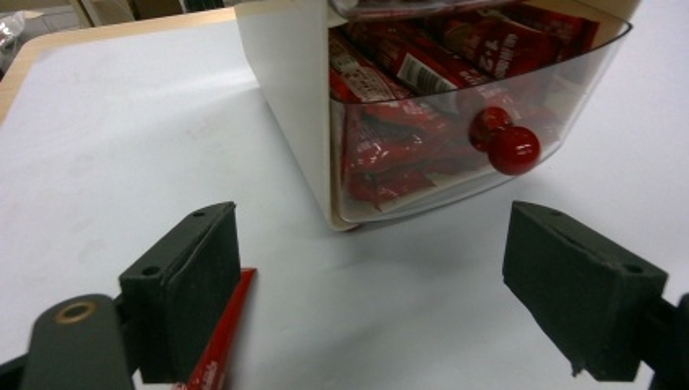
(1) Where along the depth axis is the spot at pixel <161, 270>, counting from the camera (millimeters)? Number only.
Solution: 61
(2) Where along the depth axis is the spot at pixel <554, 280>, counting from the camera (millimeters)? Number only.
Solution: 80
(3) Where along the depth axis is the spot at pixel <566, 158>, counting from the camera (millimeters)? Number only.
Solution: 203
